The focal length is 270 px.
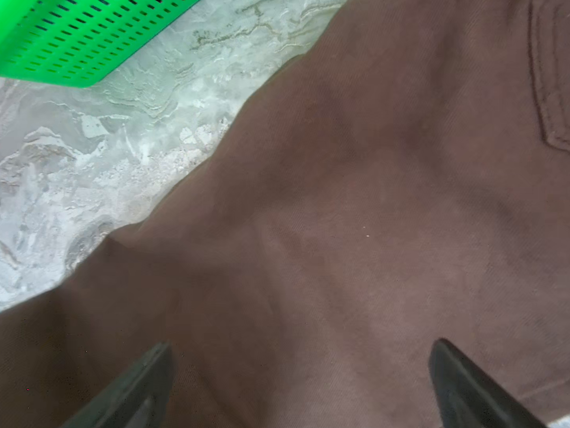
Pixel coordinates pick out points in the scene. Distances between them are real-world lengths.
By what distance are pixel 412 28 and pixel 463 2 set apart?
25mm

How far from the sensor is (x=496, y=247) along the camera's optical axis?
140 millimetres

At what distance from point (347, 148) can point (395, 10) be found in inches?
2.78

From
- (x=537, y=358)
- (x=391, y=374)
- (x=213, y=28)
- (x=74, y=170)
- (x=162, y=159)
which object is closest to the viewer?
(x=537, y=358)

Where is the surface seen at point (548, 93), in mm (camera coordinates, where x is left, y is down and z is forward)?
(-129, -55, 121)

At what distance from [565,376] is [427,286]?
0.237 ft

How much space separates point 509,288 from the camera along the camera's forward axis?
0.139 metres

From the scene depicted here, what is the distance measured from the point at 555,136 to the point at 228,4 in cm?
22.0

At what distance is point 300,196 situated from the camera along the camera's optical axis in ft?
0.557

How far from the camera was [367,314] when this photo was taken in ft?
0.564

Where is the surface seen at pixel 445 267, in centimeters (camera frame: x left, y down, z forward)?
(-9.5, 2.9, 15.2)

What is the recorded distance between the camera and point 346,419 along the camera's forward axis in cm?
17.9

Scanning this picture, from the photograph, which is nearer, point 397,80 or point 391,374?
point 397,80

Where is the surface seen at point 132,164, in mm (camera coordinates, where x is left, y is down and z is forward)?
(133, -41, 240)

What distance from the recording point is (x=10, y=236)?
312 millimetres

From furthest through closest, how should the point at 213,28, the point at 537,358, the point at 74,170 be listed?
1. the point at 74,170
2. the point at 213,28
3. the point at 537,358

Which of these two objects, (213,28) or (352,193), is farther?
(213,28)

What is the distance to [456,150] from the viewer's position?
14.1cm

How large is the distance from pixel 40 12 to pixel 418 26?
20.9 cm

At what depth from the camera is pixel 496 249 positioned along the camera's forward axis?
0.460 ft

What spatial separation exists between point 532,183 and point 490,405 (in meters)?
0.117

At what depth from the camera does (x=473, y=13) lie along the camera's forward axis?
0.409ft

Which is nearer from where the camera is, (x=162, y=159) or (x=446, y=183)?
(x=446, y=183)
